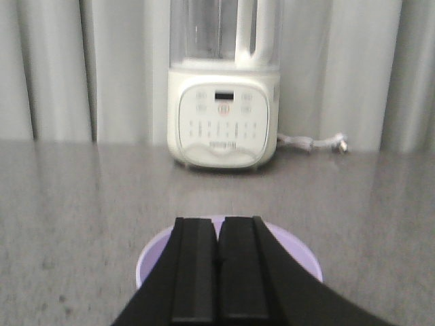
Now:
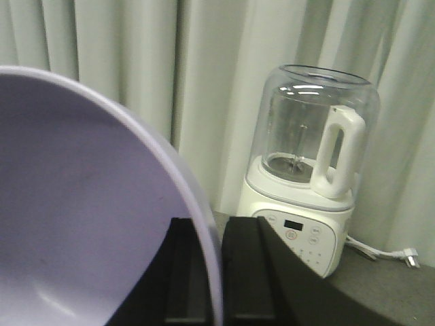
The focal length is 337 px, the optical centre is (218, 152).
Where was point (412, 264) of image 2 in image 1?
[345, 149]
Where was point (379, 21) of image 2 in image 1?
out of view
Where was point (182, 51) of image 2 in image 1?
out of view
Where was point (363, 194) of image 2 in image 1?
[289, 88]
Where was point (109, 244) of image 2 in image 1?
out of view
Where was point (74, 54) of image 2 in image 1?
out of view
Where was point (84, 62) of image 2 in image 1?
out of view
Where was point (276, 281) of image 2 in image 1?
on the gripper
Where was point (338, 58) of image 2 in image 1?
out of view
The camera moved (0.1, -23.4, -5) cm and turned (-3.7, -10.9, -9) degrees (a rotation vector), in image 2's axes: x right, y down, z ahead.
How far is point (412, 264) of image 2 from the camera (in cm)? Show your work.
Match in image 1: (345, 149)
Lens distortion: small
Corrected for the turn = (345, 149) rotated by (3.7, 10.9, 9) degrees = (425, 153)
Parallax in y = 153 - 264 = -111 px
Pixels from centre = 153 - 152 = 1 px
Depth = (focal length * move down - pixels from centre * move ahead) / parallax = (337 * (-23.4) - 1 * (-5)) / (-111) = (-7885.8 - (-5)) / (-111) = -7880.8 / (-111) = 71.0 cm
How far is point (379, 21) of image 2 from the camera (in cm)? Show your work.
Match in image 1: out of view, so can't triangulate
Depth: about 63.6 cm
